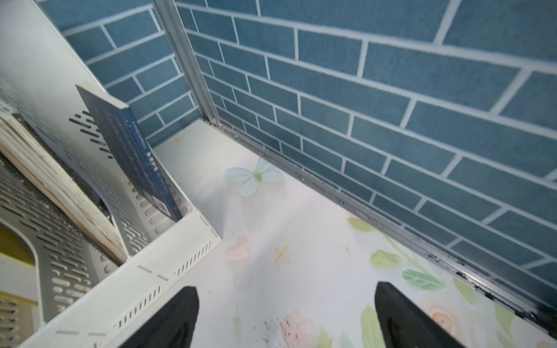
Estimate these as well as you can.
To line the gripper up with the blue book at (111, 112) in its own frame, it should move 20 cm left and 5 cm up.
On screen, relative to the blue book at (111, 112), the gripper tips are lower.
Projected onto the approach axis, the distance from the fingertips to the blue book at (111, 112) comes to 17 cm.
